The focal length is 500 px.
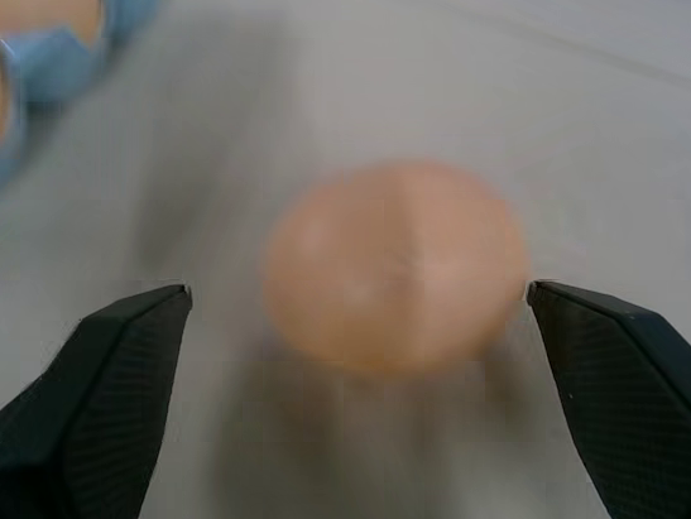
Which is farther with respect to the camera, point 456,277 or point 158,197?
point 158,197

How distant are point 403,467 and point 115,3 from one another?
15.8 cm

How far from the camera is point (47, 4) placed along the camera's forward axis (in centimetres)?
13.0

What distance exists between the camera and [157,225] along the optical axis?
12.9cm

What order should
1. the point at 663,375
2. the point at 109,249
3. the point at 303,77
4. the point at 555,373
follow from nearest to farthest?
the point at 663,375
the point at 555,373
the point at 109,249
the point at 303,77

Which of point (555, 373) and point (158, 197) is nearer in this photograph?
point (555, 373)

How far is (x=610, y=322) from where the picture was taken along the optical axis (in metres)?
0.075

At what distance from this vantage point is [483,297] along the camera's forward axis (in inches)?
3.66

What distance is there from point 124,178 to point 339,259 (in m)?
0.081

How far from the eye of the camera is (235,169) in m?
0.144

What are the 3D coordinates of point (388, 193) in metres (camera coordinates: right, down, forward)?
(0.008, -0.013, 0.096)

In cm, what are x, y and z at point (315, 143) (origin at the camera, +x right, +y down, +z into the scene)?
(-1.0, -3.6, 15.4)

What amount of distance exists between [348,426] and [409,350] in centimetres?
2.3

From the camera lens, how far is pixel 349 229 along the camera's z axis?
0.302 ft

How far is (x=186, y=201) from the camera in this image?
0.135 meters

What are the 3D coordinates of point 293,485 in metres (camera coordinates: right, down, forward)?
(-0.010, 0.043, 0.094)

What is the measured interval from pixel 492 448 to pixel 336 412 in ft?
0.102

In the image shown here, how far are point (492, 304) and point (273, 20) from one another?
0.151 meters

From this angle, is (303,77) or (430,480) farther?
(303,77)

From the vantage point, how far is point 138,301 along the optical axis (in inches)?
3.31

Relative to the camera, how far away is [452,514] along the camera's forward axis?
0.298 feet

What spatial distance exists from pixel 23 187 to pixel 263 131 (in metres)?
0.070

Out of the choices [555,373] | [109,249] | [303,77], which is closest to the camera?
[555,373]
